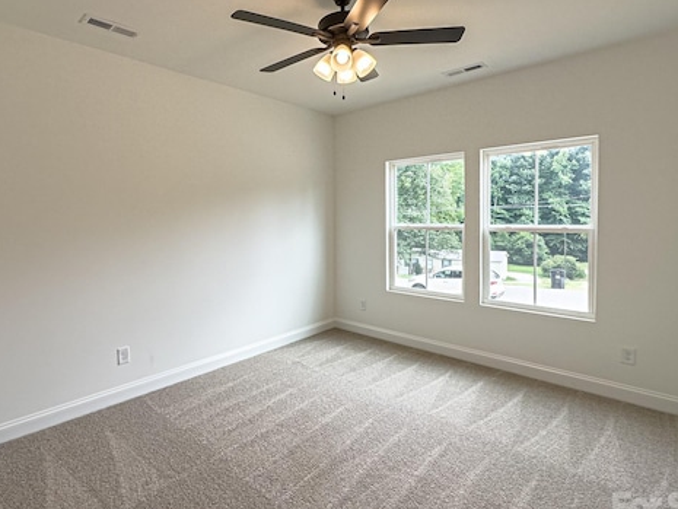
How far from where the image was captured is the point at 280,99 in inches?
162

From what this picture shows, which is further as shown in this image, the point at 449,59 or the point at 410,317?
the point at 410,317

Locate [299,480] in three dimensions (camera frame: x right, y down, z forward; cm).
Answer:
(-23, 121, 221)

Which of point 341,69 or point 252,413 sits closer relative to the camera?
point 341,69

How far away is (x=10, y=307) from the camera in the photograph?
237 centimetres

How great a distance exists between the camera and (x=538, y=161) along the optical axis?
3603mm

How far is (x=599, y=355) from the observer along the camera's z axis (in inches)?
134

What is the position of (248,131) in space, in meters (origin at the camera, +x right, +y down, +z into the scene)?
(-0.93, -1.25, 3.84)

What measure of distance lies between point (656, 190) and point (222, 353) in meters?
3.70

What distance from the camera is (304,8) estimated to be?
2291 mm

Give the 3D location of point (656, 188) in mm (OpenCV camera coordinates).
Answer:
(2242, -487, 3066)

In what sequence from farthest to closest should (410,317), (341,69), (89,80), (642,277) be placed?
(410,317) > (642,277) > (89,80) > (341,69)

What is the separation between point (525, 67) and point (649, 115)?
3.19ft

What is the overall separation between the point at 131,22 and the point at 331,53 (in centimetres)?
137

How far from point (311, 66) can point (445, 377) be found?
9.52 ft

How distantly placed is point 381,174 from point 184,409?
307 cm

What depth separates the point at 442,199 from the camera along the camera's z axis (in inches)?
166

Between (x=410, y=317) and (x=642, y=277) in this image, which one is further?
(x=410, y=317)

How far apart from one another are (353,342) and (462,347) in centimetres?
114

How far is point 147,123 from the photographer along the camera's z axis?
9.86 feet

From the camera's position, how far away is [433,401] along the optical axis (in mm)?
3191

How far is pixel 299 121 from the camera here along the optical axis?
4.39 metres

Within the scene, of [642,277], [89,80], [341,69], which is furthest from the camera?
[642,277]
